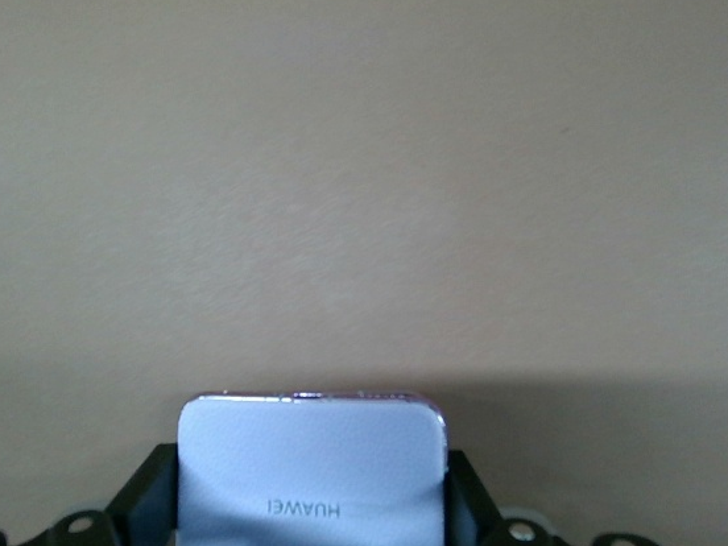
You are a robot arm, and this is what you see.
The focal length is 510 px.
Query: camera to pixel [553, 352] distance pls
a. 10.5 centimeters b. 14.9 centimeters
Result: b. 14.9 centimeters
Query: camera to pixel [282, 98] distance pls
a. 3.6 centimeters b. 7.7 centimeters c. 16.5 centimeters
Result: c. 16.5 centimeters
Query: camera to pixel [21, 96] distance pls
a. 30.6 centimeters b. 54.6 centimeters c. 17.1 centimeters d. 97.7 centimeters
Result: c. 17.1 centimeters
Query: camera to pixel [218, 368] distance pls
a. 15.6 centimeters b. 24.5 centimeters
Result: a. 15.6 centimeters
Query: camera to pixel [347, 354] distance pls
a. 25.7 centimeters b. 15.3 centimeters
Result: b. 15.3 centimeters
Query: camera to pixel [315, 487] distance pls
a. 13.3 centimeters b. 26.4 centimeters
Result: a. 13.3 centimeters
